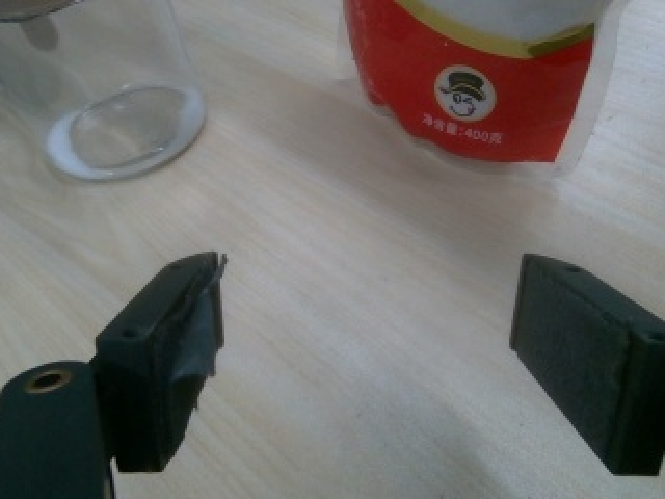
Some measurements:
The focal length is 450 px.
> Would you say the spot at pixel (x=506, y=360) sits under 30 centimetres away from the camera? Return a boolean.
true
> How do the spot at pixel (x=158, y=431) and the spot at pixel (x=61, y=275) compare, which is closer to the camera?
spot at pixel (x=158, y=431)
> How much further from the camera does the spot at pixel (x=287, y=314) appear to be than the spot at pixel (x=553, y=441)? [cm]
2.9
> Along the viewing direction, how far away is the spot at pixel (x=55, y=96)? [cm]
17.2
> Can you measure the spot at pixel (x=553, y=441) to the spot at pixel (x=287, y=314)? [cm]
9.1
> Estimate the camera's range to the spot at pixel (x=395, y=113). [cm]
19.6
